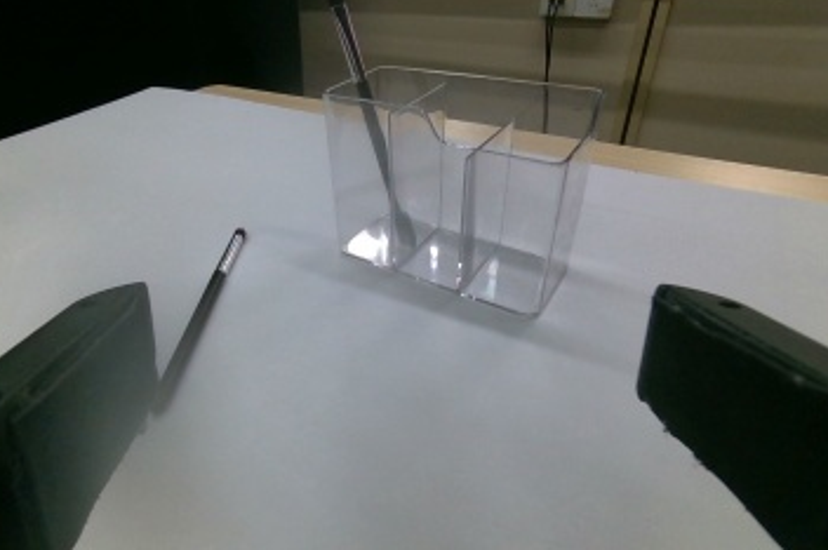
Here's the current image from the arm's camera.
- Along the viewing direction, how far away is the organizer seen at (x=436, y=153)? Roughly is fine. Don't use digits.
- Twenty-four centimetres.
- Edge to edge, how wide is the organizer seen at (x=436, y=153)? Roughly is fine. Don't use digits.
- Thirteen centimetres.
